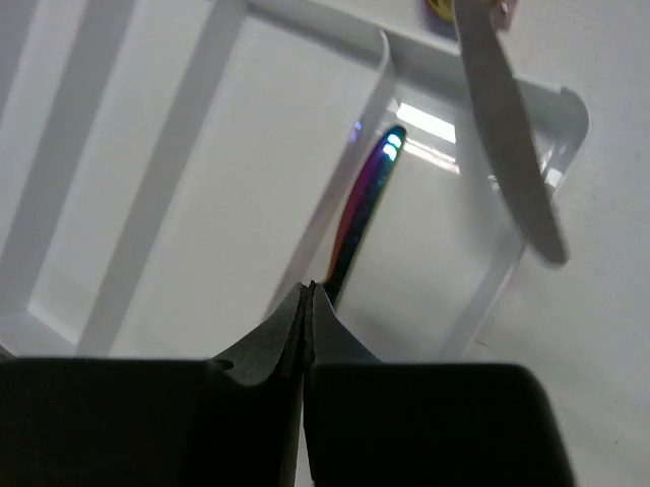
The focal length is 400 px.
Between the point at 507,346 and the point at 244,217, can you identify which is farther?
the point at 244,217

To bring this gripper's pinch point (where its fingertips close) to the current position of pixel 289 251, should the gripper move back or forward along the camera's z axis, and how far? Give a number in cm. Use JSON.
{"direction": "forward", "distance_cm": 8.8}

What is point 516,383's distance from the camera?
33 mm

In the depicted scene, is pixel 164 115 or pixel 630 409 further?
pixel 164 115

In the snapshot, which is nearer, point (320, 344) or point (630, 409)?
point (320, 344)

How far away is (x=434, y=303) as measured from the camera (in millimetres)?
218

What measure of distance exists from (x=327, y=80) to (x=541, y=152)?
121 mm

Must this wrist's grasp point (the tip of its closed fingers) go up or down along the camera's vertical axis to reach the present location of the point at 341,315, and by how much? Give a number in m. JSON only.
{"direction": "down", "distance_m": 0.022}

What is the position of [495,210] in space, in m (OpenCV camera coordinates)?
(0.089, -0.020, 0.207)

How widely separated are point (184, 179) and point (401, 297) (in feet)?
0.51

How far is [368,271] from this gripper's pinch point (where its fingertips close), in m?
0.08

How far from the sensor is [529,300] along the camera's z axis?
0.21 meters

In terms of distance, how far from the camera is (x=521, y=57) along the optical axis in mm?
202

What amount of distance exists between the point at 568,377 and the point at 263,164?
20.4 cm

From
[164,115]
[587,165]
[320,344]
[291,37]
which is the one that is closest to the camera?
[320,344]

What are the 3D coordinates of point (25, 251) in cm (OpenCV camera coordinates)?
(-20.7, 0.1, 27.2)

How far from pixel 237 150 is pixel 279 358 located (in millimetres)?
187

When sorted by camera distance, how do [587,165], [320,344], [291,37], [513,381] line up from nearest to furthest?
[513,381], [320,344], [587,165], [291,37]

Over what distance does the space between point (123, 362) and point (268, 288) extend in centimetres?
20.9

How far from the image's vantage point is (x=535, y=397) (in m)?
0.03

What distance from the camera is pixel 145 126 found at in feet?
0.85

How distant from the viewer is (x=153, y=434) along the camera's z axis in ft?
0.10

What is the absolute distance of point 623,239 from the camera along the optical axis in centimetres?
19.5

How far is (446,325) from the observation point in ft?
0.71

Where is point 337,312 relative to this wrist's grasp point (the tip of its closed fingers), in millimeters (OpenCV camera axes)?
(13, 20, 83)

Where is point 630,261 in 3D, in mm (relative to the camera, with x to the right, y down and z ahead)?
(151, 6, 195)

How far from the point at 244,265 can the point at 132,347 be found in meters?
0.10
